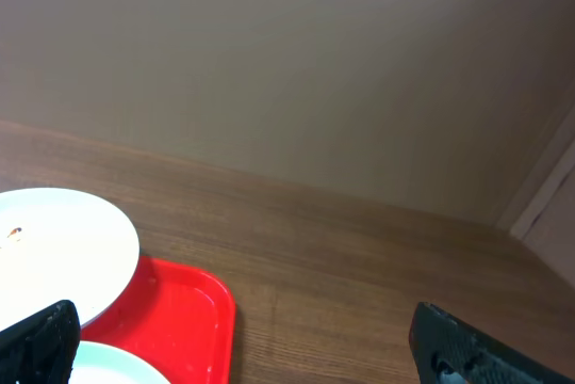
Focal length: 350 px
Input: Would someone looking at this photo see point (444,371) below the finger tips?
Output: yes
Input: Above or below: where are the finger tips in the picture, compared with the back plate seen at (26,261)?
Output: below
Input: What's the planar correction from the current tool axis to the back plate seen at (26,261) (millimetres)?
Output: left: 202 millimetres, down: 119 millimetres
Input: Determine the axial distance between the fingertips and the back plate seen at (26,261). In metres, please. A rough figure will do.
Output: 0.19 metres
